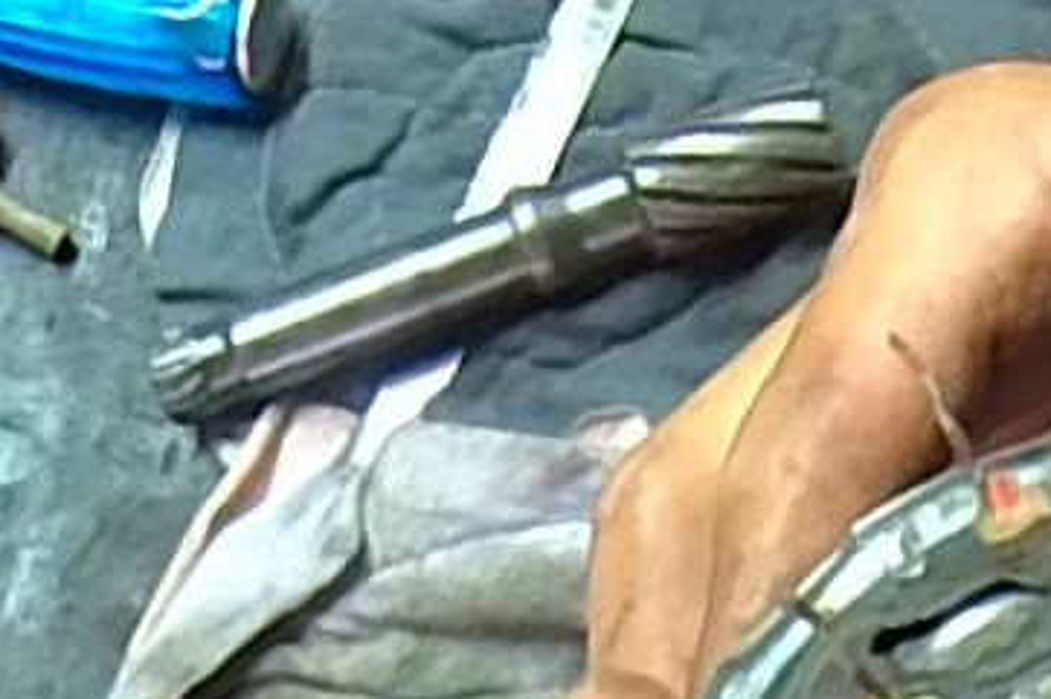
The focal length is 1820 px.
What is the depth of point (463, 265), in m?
0.288
